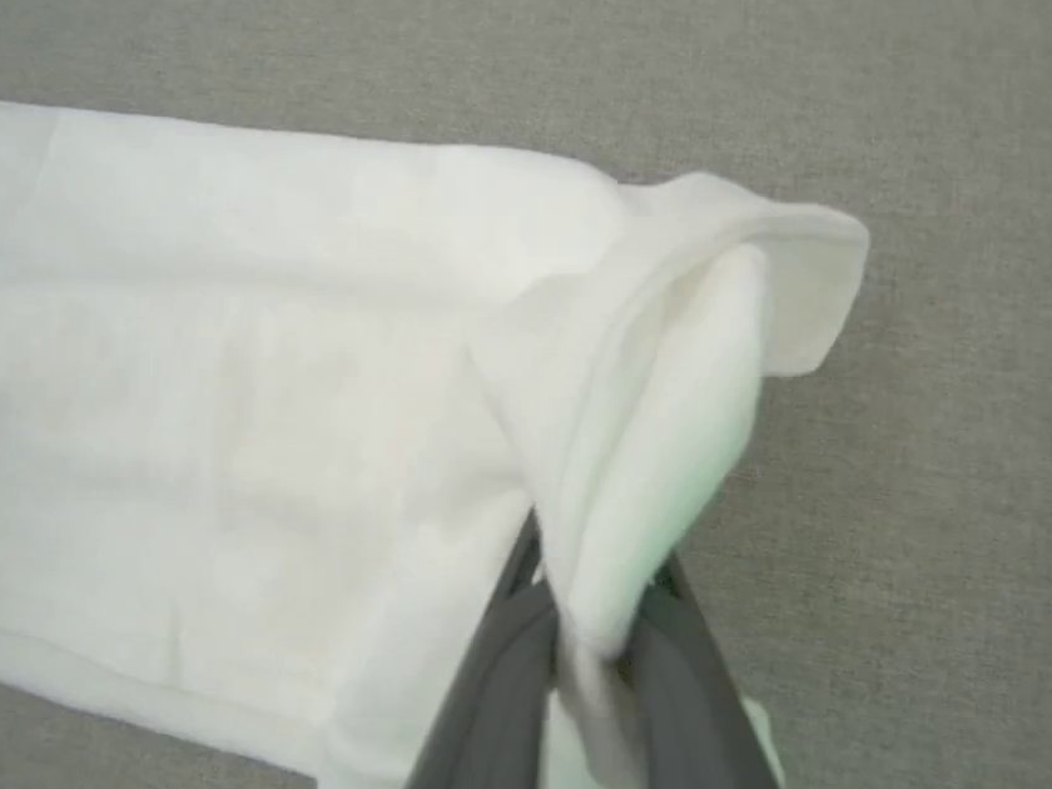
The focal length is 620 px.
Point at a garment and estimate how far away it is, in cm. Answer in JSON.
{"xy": [173, 390], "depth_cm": 18.1}
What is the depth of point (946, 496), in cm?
16.7
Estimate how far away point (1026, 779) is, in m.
0.149
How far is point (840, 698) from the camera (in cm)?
15.6
